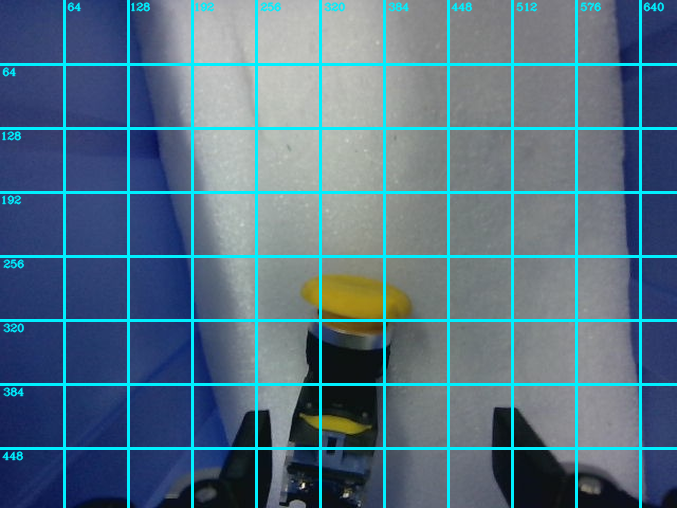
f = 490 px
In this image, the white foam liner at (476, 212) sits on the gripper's right.
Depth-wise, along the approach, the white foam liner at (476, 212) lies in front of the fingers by thirty-two millimetres.
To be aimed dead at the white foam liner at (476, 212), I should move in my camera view up.
